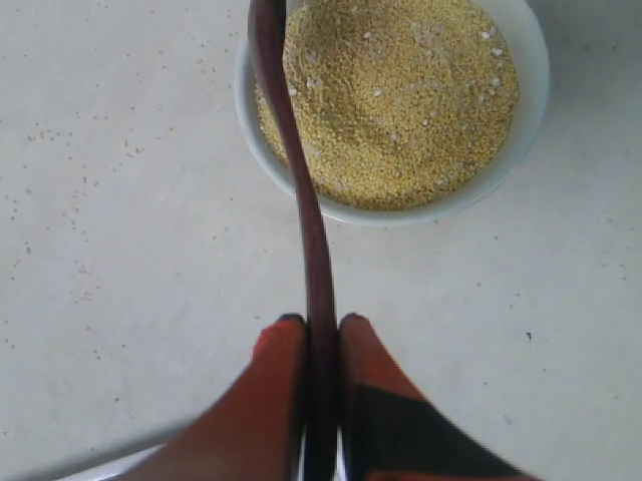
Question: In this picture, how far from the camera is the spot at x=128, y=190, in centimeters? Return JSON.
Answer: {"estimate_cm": 25.9}

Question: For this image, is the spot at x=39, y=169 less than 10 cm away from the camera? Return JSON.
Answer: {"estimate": false}

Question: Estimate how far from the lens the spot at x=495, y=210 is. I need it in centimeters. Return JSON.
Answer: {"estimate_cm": 23.9}

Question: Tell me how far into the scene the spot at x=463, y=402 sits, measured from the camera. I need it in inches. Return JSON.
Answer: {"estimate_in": 8.9}

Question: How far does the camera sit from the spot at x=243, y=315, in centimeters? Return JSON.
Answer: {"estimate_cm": 24.2}

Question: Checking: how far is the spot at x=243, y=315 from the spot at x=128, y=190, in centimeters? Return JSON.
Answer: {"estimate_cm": 8.9}

